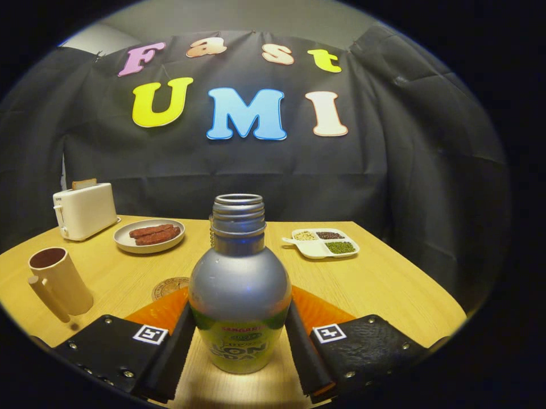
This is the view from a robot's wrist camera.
Could you check which is nearer to the camera, the point at (238,282) or the counter at (386,278)? -> point at (238,282)
Let me know the depth of the point at (141,166). Use m. -> 0.658
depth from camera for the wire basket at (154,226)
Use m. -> Not visible
Locate a plate with one point. -> (149,243)
Which has the lower depth value, the toaster at (83,211) or the point at (268,192)? -> toaster at (83,211)
Which has the larger distance to the camera, the point at (201,244) or the point at (158,181)? -> point at (158,181)
